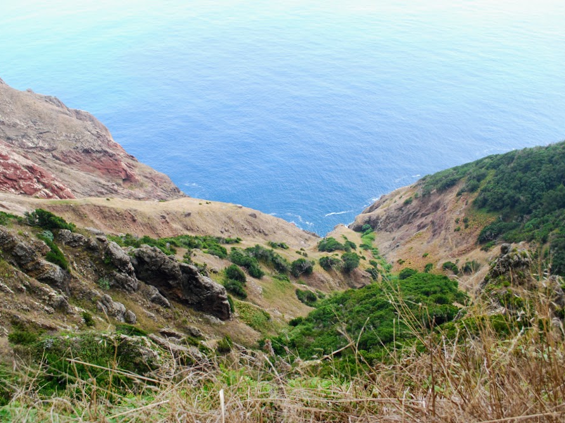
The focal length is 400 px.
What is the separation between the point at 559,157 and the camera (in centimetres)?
5225

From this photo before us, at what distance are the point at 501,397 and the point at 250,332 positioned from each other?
81.1ft

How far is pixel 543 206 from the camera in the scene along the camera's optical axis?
155 feet

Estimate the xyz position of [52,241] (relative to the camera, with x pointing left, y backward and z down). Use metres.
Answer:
(12.97, -22.44, 1.71)

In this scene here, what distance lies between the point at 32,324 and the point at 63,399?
1352 cm

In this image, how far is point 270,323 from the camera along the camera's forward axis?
100 feet

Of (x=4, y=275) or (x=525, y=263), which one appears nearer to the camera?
(x=4, y=275)

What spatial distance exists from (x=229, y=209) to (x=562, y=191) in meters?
43.3

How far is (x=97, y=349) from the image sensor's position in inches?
497

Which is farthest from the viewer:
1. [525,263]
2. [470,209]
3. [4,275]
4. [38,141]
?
[38,141]

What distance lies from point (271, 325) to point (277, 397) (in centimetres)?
2606

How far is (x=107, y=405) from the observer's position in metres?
4.88

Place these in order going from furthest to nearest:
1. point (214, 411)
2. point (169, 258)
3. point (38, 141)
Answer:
point (38, 141) > point (169, 258) > point (214, 411)

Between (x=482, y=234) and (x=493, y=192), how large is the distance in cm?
795

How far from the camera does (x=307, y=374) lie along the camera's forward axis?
19.0 ft

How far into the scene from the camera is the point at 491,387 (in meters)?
4.29

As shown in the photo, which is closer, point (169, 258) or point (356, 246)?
point (169, 258)

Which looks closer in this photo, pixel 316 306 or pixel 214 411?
pixel 214 411

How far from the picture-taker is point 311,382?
5.88 meters

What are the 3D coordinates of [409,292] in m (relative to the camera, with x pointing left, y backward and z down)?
(-10.24, -32.88, 6.59)

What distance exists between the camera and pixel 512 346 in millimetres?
4519

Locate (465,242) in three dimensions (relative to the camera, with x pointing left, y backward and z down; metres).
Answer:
(-23.29, -51.96, 4.00)

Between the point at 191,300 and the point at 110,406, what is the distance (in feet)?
72.8
